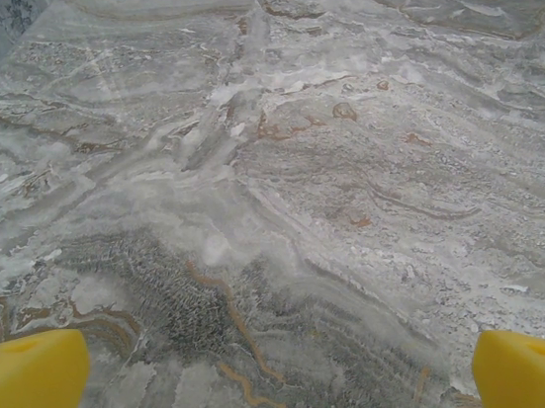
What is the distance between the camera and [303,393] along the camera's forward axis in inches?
5.30

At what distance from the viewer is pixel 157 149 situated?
0.685 ft

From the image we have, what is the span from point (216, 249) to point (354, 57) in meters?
0.160

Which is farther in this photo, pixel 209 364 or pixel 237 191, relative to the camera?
pixel 237 191

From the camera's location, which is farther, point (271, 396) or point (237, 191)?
point (237, 191)

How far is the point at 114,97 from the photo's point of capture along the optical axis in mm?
238

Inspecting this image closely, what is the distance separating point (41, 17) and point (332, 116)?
0.819ft

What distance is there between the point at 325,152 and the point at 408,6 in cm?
16.4

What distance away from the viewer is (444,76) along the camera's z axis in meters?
0.236

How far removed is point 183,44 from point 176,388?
0.222 m

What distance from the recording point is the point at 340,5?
292mm

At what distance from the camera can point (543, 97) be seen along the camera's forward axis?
0.724ft

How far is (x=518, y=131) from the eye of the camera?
0.674 ft

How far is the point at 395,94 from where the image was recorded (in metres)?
0.228

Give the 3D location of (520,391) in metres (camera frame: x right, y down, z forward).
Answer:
(0.049, 0.037, 0.076)

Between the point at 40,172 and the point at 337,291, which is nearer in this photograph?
the point at 337,291

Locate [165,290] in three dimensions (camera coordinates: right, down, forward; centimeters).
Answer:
(-4.4, 3.6, 16.0)

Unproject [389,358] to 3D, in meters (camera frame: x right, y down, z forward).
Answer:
(0.043, 0.056, 0.141)

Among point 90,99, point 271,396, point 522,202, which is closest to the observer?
point 271,396

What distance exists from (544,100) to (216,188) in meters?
0.192

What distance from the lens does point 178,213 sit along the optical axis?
0.183m

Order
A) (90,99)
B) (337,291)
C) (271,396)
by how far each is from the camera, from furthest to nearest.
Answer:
(90,99) > (337,291) > (271,396)

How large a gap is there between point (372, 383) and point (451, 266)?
6.0 cm
